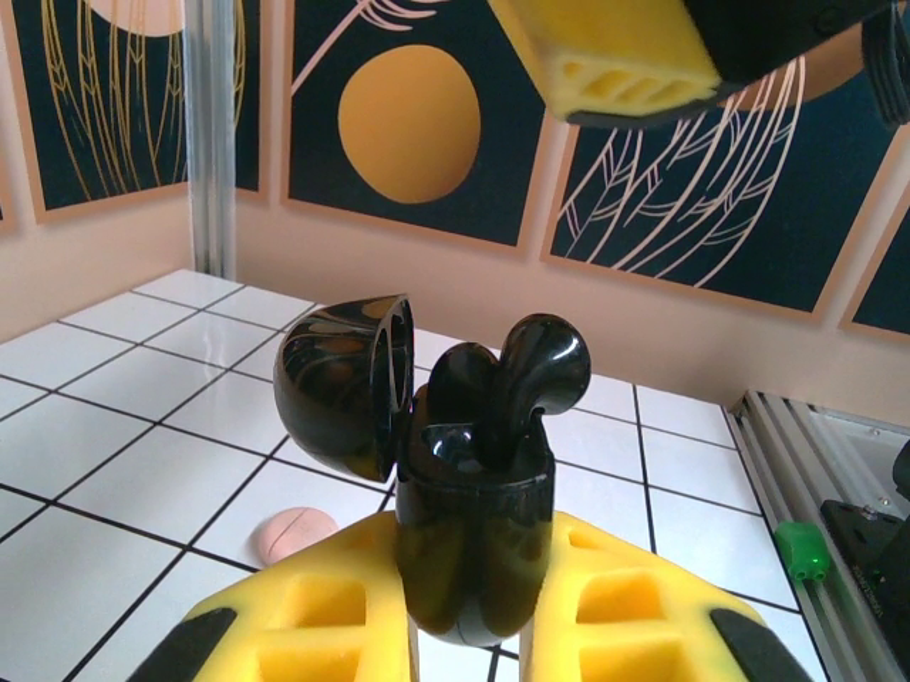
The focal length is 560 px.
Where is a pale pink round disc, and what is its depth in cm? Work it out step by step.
Location: (295, 529)
Endpoints: (258, 547), (324, 514)
Apparent span = sqrt((324 - 258)^2 + (547 - 514)^2) = 74 px
Real span ≈ 4.4 cm
Depth = focal length * real span / apparent span = 560 * 4.4 / 74 = 33.3 cm
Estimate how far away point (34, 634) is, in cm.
28.8
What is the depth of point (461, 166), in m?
0.676
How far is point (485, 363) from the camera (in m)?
0.093
